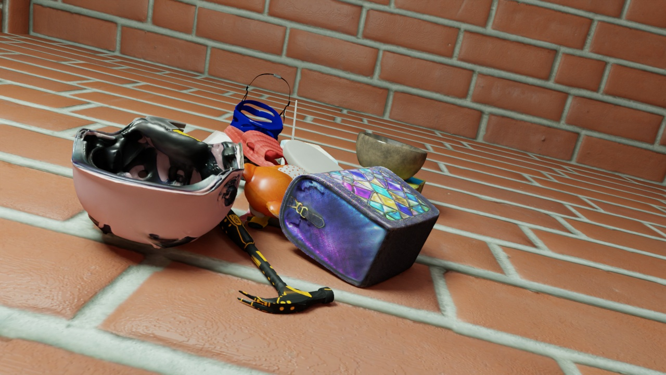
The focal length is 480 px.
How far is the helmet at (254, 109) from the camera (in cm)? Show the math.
Opposite edges: (273, 73), (256, 131)
Actual span ~ 17.3 cm
Span in pixels = sqrt((273 - 256)**2 + (131 - 73)**2) = 60 px
Distance from the camera = focal length * actual span / span in pixels = 480 * 17.3 / 60 = 138.4 cm
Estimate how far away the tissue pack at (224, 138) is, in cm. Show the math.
Opposite edges: (206, 137), (283, 158)
Actual span ~ 19.4 cm
Span in pixels = sqrt((283 - 206)**2 + (158 - 137)**2) = 80 px
Distance from the camera = focal length * actual span / span in pixels = 480 * 19.4 / 80 = 116.4 cm
